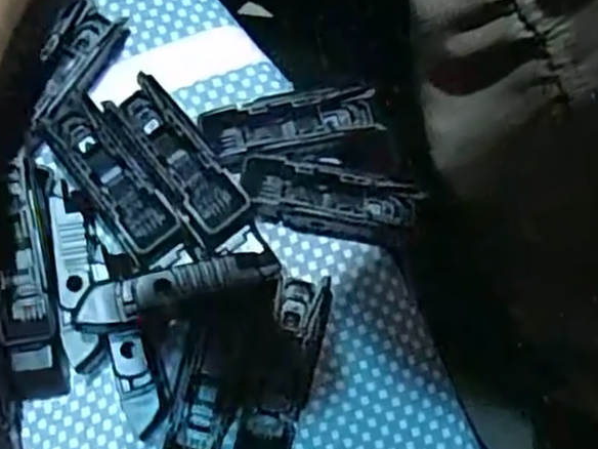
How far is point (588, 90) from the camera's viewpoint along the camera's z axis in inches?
10.49

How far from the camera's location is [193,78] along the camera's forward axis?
283mm

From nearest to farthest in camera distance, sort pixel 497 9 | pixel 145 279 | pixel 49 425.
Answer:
pixel 145 279 → pixel 49 425 → pixel 497 9

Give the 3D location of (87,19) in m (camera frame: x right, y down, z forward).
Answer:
(-0.082, -0.079, 0.269)

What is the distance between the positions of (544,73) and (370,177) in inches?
3.04

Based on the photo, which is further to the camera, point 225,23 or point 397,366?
point 225,23

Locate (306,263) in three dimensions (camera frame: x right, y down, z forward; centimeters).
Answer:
(0.3, 1.4, 25.9)

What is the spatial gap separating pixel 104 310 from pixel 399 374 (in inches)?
4.23

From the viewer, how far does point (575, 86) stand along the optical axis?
0.882ft

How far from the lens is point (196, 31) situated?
278 mm

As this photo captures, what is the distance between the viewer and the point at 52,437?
9.52 inches

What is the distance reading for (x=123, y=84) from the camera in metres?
0.277

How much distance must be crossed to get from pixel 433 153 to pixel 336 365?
12.1cm

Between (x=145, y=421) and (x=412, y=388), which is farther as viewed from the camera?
(x=412, y=388)

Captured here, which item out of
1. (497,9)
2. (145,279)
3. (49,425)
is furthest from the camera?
(497,9)

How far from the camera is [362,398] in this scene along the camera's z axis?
251 mm

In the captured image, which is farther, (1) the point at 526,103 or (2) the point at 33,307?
(1) the point at 526,103

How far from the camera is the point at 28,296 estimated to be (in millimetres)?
237

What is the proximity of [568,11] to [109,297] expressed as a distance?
181 mm

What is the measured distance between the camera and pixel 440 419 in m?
0.253

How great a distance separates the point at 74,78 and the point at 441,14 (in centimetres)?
14.2

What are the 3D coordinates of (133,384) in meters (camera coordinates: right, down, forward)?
(-0.055, 0.053, 0.228)

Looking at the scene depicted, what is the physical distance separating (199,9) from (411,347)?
15.2 centimetres
